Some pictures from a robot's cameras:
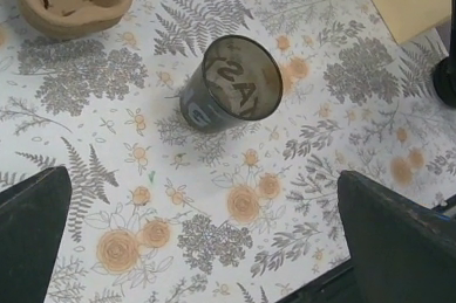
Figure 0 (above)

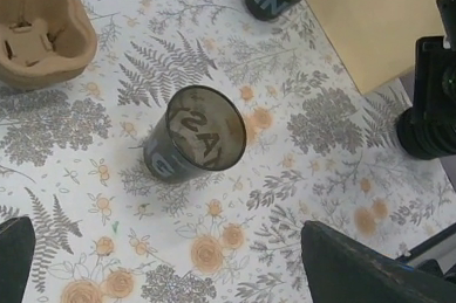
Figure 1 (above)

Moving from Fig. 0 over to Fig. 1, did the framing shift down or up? Up
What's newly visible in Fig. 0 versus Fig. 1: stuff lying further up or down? Down
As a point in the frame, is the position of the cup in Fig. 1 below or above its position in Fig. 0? Below
